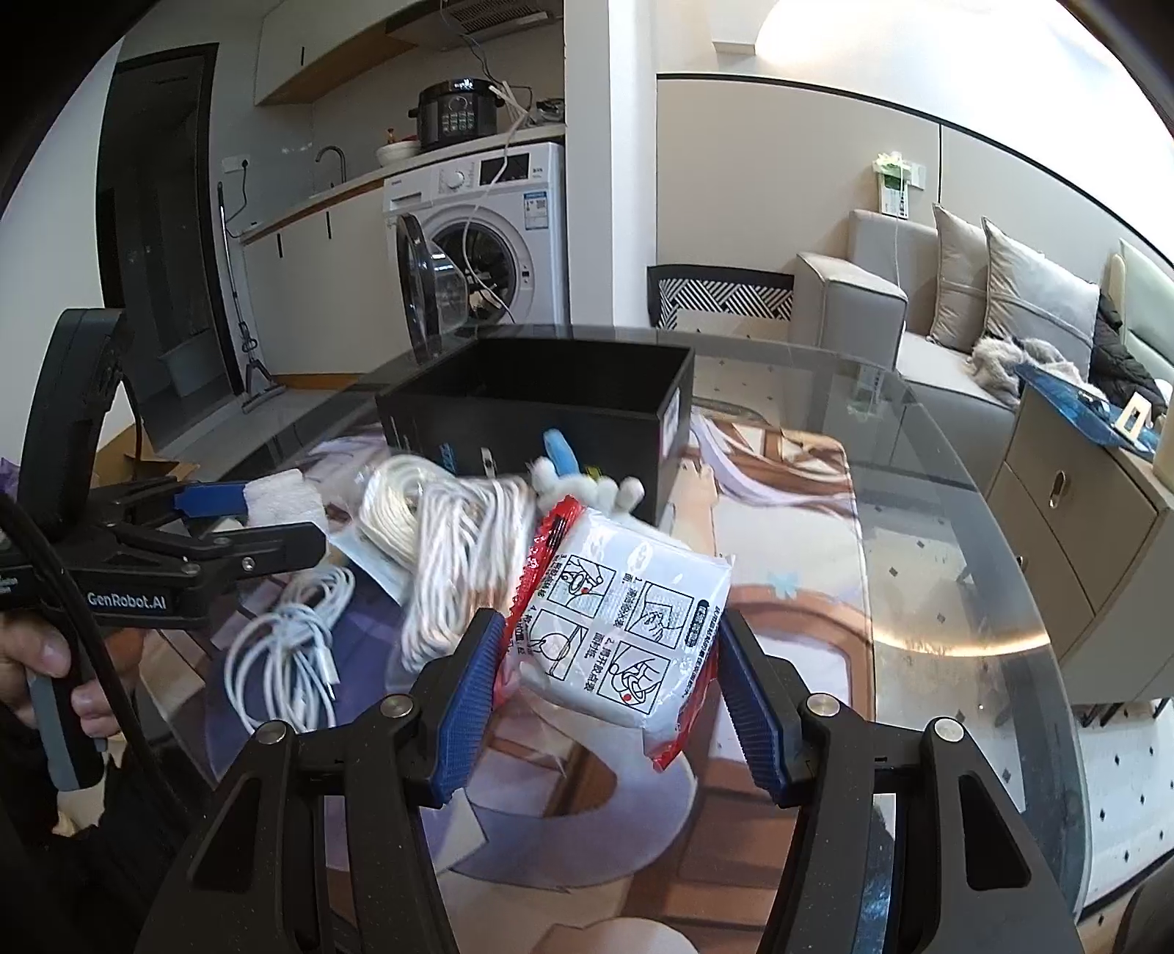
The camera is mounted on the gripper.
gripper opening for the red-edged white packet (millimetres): 54
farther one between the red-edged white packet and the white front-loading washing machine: white front-loading washing machine
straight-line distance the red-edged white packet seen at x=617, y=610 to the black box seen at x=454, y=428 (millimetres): 176
